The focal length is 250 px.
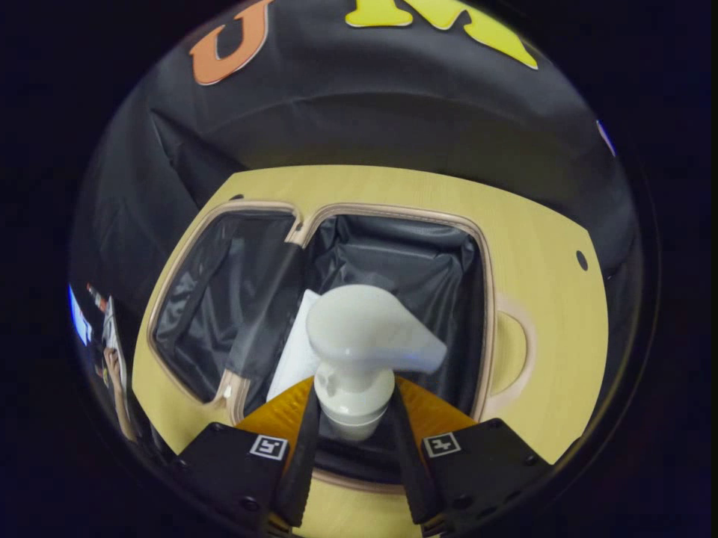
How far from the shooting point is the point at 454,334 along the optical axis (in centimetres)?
24.6

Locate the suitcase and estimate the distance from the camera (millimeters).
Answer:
[484,300], 212 millimeters

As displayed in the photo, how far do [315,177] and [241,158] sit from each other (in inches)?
12.20

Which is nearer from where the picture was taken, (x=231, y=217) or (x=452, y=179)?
(x=231, y=217)

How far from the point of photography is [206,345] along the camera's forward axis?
261mm

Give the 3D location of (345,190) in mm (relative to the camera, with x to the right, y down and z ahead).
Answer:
(-28, -180, 450)

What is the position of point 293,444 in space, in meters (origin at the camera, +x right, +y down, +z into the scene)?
(-0.026, 0.079, 0.065)

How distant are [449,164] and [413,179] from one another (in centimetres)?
9.4

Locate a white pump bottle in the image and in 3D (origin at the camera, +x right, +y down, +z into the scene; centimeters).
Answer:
[359,339], at (0.0, 2.8, 7.8)

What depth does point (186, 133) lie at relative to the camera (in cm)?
47.2

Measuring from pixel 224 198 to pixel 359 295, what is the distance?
0.584 m

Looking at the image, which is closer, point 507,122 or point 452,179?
point 507,122

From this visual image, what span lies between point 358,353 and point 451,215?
250mm

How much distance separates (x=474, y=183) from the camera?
46.2cm

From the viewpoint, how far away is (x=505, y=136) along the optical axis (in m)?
0.324

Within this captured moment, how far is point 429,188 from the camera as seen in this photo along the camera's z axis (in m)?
0.458

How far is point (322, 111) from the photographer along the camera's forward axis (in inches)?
15.78

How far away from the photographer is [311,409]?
99 millimetres

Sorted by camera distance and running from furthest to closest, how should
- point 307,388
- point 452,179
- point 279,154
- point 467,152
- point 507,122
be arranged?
point 279,154 → point 452,179 → point 467,152 → point 507,122 → point 307,388

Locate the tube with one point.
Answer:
(294, 351)
